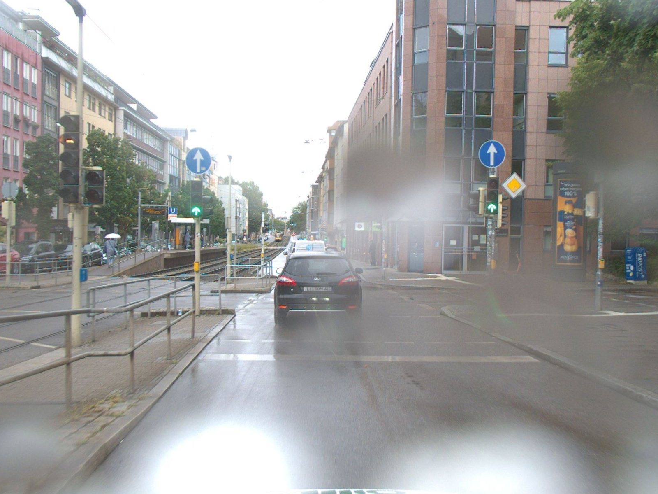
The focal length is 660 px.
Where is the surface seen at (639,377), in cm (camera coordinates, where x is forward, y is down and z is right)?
(773, 143, 358)

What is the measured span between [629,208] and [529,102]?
8682 mm

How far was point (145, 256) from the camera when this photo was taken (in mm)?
40836

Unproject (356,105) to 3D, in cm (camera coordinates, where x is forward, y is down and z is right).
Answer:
(6384, -1298, 265)

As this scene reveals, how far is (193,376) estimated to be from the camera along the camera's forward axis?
823cm

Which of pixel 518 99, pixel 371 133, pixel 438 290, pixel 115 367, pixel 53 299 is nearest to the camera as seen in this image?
pixel 115 367

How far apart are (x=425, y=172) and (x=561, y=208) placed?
16.0 metres

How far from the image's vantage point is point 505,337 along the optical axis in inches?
457

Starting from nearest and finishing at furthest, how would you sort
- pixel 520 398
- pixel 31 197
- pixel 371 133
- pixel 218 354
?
pixel 520 398 < pixel 218 354 < pixel 31 197 < pixel 371 133

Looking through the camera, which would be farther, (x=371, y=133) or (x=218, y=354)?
(x=371, y=133)

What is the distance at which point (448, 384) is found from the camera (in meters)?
7.75

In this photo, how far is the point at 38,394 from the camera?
23.4 ft

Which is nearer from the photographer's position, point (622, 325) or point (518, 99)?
point (622, 325)

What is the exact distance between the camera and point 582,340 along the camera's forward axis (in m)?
10.8

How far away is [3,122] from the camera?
47345mm

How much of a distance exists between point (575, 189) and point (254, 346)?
21.0 metres

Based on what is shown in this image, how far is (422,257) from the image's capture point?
35564 millimetres

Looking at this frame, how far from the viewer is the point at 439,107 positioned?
114 feet

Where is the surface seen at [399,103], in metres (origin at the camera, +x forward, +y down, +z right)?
(38.02, -7.84, 4.05)

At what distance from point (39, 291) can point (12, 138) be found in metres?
30.2

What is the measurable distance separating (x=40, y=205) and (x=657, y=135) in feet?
126

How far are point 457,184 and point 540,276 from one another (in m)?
6.80

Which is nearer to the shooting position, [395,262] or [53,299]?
[53,299]
